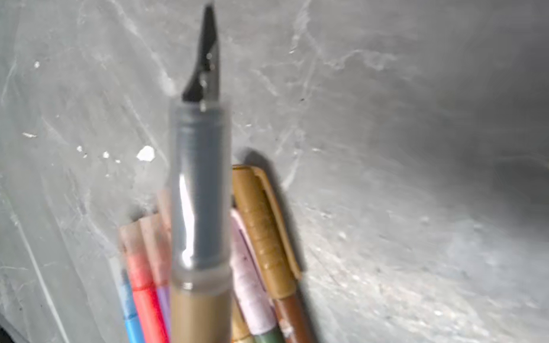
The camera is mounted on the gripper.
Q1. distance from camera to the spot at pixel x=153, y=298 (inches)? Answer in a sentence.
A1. The picture puts the spot at pixel x=153, y=298 at a depth of 8.5in.

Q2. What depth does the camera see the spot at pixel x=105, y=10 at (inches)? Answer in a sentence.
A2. From where the picture was taken, the spot at pixel x=105, y=10 is about 8.5in away.

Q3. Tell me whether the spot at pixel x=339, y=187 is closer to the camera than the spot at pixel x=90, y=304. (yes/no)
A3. yes

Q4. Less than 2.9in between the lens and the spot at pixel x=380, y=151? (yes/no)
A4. no

